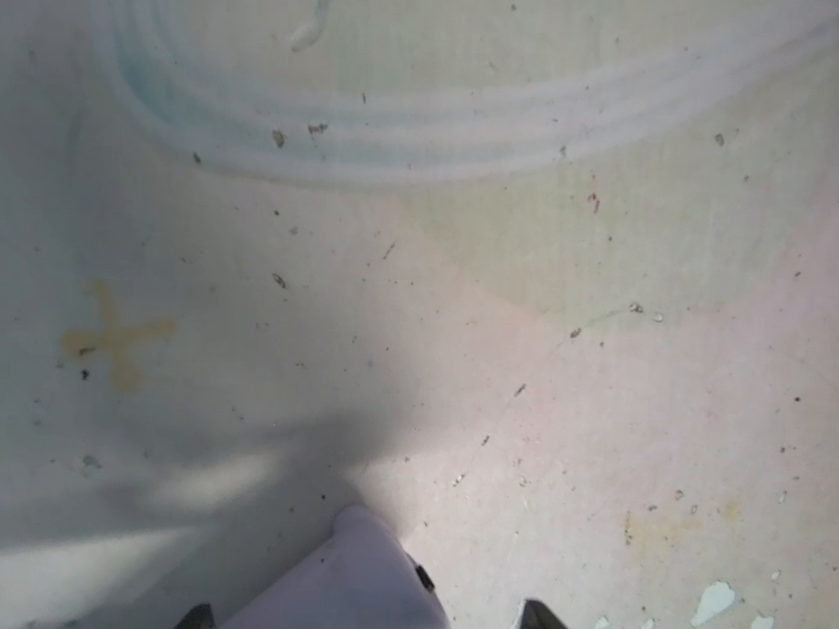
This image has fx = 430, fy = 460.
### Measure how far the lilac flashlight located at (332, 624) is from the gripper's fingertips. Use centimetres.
0.8

